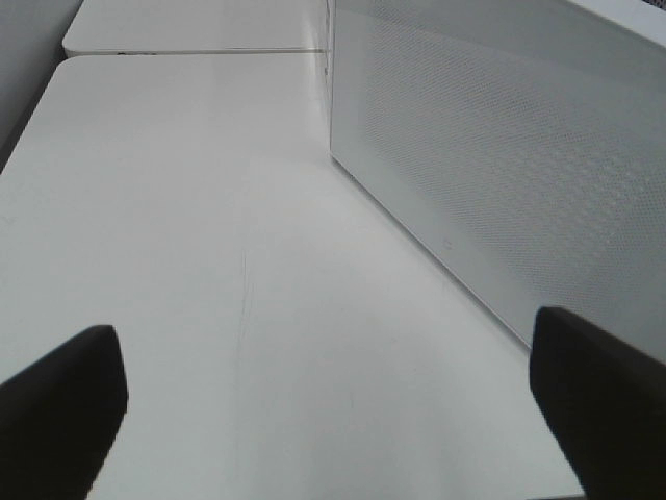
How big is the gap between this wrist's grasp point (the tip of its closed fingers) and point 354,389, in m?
0.28

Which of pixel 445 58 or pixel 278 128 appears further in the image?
pixel 278 128

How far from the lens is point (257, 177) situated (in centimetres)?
54.0

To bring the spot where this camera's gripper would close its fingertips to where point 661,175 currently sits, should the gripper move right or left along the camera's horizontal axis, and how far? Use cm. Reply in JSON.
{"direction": "right", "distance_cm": 16.1}

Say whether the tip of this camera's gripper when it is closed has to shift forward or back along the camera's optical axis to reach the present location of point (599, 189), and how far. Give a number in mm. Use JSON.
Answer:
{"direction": "forward", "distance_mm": 165}

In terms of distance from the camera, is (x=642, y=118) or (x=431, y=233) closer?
(x=642, y=118)

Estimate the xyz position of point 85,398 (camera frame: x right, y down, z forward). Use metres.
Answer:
(-0.049, 0.034, 0.103)

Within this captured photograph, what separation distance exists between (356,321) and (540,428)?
153mm

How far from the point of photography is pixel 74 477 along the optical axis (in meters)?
0.10

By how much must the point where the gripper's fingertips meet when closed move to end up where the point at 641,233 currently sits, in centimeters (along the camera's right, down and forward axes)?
(16.5, -2.8, 15.5)

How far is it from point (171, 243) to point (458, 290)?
26.3 centimetres

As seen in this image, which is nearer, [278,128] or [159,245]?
[159,245]

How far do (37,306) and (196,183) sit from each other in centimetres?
18.3

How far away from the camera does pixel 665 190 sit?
0.836 feet

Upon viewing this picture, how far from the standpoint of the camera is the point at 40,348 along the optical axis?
0.40 meters

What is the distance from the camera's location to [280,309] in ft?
1.41

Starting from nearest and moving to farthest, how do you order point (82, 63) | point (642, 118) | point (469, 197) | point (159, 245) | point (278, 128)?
point (642, 118)
point (469, 197)
point (159, 245)
point (278, 128)
point (82, 63)

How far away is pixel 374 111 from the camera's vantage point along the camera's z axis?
44.4 centimetres

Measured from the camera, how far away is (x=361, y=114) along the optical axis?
46.4 centimetres

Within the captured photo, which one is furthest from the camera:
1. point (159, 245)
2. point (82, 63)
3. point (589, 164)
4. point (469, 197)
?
point (82, 63)

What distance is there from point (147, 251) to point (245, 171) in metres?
0.14

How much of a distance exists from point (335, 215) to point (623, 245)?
269 millimetres

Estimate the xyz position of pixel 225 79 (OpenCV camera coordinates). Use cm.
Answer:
(-13.6, -19.0, 66.4)

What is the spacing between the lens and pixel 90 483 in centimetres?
10.5

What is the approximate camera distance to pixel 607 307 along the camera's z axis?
1.034 ft

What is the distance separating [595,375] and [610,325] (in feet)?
0.83

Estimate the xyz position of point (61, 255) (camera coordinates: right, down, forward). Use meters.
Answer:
(-0.242, 0.026, 0.467)
